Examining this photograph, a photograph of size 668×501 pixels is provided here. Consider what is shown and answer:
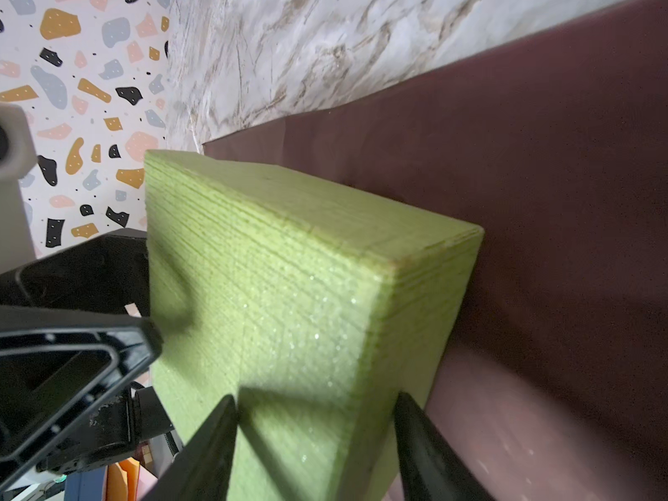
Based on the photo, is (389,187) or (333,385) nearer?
(333,385)

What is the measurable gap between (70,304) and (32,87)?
1.840 feet

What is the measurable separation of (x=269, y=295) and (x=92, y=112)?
26.22 inches

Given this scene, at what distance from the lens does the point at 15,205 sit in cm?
13.2

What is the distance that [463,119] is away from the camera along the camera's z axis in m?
0.123

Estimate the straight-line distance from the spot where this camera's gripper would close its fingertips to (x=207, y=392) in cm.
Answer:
4.6

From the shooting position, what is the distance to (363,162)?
0.163 metres

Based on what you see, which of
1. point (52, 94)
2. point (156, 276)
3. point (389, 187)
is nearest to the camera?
point (156, 276)

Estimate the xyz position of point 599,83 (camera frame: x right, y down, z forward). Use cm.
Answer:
(8.3, -4.9, 9.3)

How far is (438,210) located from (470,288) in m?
0.035

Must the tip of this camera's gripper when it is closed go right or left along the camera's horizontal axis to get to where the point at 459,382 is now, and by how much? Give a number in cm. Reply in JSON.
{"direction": "right", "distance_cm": 6.1}

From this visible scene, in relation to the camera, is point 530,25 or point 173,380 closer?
point 530,25

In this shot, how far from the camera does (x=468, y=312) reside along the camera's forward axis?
0.123 meters

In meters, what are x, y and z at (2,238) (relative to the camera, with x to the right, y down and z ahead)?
(-0.164, -0.006, 0.128)

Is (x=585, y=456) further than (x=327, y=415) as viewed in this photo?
Yes

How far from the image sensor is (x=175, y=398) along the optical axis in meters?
0.138

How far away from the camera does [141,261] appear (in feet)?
0.574

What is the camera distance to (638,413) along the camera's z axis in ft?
0.291

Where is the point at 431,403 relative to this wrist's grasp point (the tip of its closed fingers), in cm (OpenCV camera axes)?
(5.2, 1.7, 4.0)

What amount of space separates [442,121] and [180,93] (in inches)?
18.61

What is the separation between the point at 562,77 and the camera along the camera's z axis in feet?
0.327

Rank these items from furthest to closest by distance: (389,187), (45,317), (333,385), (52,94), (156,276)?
(52,94) > (389,187) > (156,276) > (45,317) > (333,385)

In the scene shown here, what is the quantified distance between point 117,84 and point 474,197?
686 millimetres

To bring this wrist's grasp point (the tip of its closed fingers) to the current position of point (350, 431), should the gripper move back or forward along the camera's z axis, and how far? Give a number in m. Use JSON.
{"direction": "back", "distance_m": 0.028}

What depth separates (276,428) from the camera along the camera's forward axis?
0.081 metres

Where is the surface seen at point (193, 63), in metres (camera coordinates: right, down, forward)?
(-0.207, -0.257, 0.397)

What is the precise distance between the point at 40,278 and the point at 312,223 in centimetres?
15.3
